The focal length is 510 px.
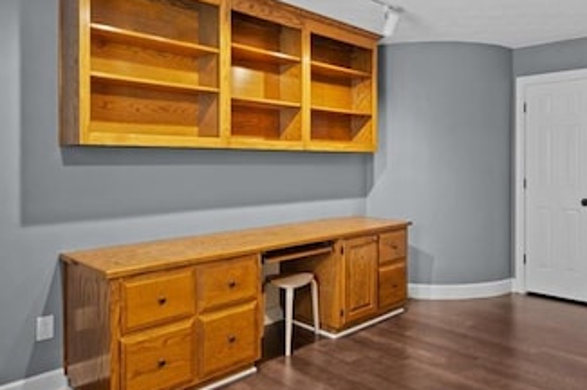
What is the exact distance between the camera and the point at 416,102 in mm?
4569

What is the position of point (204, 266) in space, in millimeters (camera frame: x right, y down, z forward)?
(-463, 380, 2878)

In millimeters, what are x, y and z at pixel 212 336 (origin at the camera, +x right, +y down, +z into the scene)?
(-426, 771, 2925)

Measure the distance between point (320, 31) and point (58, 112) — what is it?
6.30 ft

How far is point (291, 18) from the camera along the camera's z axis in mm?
3634

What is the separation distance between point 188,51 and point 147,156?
703mm

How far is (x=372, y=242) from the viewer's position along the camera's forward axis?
388 centimetres

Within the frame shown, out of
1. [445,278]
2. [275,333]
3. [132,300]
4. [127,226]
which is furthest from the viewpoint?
[445,278]

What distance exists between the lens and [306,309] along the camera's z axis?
12.8 ft

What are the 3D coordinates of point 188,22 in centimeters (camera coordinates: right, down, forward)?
(-66, -113, 335)

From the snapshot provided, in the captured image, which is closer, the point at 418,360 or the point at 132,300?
the point at 132,300

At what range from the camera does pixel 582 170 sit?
13.8ft

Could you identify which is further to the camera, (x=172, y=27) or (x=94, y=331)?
(x=172, y=27)

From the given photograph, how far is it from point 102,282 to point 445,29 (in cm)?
321

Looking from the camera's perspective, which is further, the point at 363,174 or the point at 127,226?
the point at 363,174

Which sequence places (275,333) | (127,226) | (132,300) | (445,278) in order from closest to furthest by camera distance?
(132,300) → (127,226) → (275,333) → (445,278)

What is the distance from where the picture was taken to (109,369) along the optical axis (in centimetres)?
257

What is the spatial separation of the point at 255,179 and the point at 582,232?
2.92 meters

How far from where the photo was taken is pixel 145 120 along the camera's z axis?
325 centimetres

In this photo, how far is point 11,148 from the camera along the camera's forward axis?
2.81 metres

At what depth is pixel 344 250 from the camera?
366cm

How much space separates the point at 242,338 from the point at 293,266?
0.98 meters

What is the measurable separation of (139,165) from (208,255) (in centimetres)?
80
